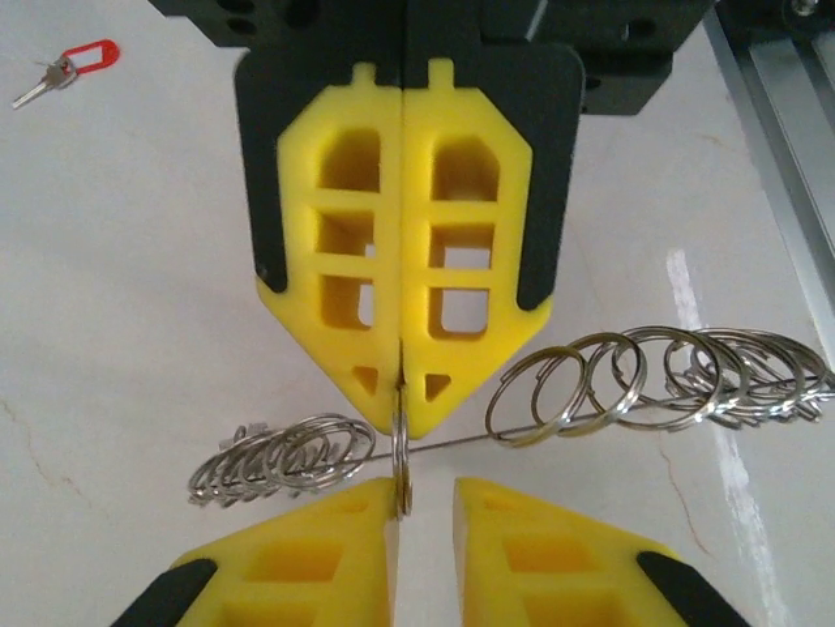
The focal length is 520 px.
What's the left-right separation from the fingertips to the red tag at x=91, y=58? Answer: Left by 24.2 cm.
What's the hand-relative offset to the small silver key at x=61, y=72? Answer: Left by 26.2 cm; up by 6.9 cm; forward by 33.6 cm.
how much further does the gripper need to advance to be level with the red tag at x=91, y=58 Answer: 34.3 cm.
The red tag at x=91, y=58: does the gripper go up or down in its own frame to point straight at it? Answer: Up.
